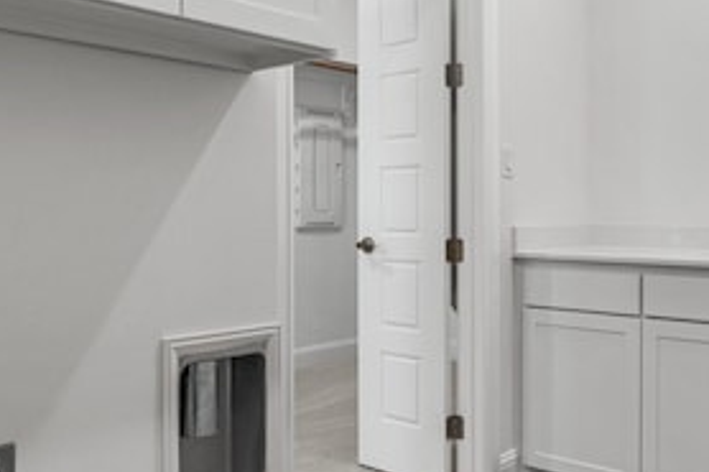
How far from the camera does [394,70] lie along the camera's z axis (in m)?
2.99

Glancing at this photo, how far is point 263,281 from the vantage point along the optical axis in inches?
75.7

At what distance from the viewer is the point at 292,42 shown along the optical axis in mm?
1581

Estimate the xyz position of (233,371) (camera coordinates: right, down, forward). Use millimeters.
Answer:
(-300, 340, 1971)

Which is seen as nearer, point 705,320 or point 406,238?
point 705,320

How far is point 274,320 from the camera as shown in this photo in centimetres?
195

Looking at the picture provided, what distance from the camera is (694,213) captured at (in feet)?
9.83

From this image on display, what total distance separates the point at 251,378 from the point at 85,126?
0.74 metres

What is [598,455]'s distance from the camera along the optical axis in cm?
263

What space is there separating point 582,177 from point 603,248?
0.36 m

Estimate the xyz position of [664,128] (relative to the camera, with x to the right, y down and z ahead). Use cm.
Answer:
(125, -43, 307)

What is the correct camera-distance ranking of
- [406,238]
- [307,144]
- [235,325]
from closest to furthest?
[235,325], [406,238], [307,144]

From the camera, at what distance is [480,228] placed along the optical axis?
271cm

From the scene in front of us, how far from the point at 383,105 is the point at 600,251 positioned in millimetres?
993

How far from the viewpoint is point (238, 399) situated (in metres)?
1.98

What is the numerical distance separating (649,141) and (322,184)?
2.75m

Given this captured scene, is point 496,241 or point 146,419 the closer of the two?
point 146,419

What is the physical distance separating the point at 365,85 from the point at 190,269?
155 cm

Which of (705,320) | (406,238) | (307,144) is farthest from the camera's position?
(307,144)

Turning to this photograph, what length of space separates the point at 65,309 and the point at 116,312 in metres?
0.11

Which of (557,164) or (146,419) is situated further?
(557,164)

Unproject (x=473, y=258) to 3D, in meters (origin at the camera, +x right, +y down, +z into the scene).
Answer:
(0.42, 0.08, 2.72)

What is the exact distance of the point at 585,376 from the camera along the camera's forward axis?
2.67 meters
